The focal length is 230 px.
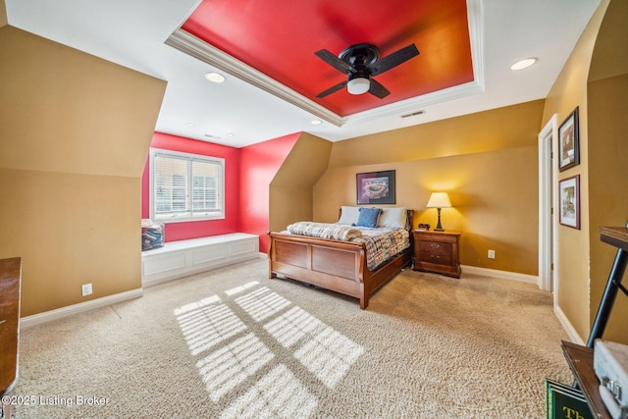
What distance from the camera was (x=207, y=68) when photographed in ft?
7.07

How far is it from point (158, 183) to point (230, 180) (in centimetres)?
139

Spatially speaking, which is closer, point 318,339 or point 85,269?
point 318,339

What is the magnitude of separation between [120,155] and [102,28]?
4.58 feet

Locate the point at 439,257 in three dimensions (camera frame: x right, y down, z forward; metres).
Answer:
(1.96, 0.75, 3.63)

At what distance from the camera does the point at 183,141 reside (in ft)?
14.3

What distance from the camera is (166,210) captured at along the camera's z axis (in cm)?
417

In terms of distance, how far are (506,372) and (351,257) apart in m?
1.53

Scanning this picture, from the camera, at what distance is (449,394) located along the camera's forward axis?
57.3 inches

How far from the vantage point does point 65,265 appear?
8.10ft

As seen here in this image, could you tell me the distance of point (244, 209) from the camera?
520cm

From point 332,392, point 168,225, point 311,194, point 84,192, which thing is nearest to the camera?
point 332,392

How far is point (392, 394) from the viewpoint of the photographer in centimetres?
146

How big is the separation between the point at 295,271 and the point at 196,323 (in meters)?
1.34

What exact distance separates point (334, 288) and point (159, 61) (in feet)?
9.54

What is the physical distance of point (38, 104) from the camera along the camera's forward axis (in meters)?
2.02

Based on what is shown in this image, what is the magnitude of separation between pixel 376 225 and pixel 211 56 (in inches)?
135

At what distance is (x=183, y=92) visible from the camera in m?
2.64

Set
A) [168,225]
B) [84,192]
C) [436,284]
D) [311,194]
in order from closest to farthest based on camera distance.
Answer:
[84,192] < [436,284] < [168,225] < [311,194]

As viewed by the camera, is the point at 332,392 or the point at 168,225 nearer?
the point at 332,392

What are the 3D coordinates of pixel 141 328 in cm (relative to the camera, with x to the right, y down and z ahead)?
(-166, 114, 223)

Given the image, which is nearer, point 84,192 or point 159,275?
point 84,192

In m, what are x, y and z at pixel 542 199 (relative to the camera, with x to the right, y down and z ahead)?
(2.97, -0.13, 3.02)
